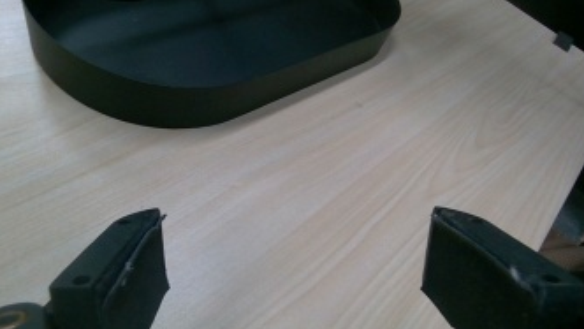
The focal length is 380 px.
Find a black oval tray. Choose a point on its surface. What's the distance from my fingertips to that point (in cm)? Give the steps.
Where the fingertips would meet: pixel (291, 233), depth ≈ 11.4 cm
Black oval tray: pixel (176, 97), depth ≈ 19.4 cm
Ahead = object depth − fingertip depth = 19.4 − 11.4 = 8.0 cm
Right of the fingertips ≈ -5.1 cm
Down from the fingertips ≈ -6.3 cm
Distance = √(ahead² + right² + down²) = √(8.0² + (-5.1)² + (-6.3)²) = 11.4 cm
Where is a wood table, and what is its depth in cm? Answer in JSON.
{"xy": [308, 199], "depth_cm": 21.2}
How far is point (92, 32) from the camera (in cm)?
23.4
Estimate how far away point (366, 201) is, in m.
0.22
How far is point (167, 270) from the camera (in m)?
0.17
